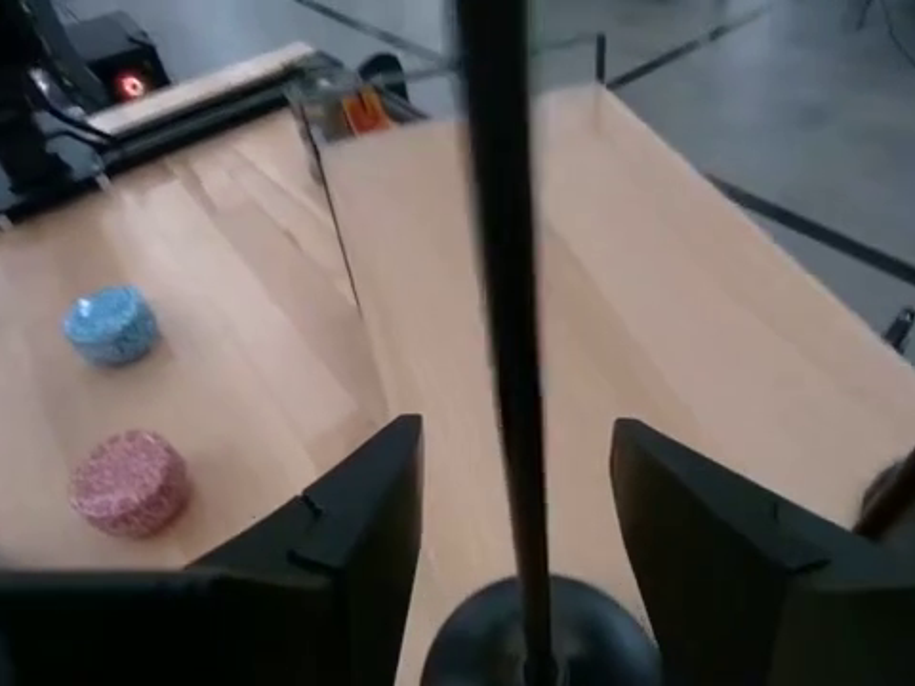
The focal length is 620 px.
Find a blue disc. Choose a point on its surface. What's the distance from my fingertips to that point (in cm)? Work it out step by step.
Where the fingertips would meet: at (525, 445), depth ≈ 10.9 cm
Blue disc: at (111, 330), depth ≈ 46.9 cm
Ahead = object depth - fingertip depth = 46.9 - 10.9 = 36.0 cm
Right of the fingertips ≈ -28.0 cm
Down from the fingertips ≈ -2.6 cm
Total distance = sqrt(ahead^2 + right^2 + down^2) = sqrt(36.0^2 + (-28.0)^2 + (-2.6)^2) = 45.7 cm
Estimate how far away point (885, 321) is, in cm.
156.6
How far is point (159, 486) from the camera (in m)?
0.367
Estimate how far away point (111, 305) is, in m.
0.485
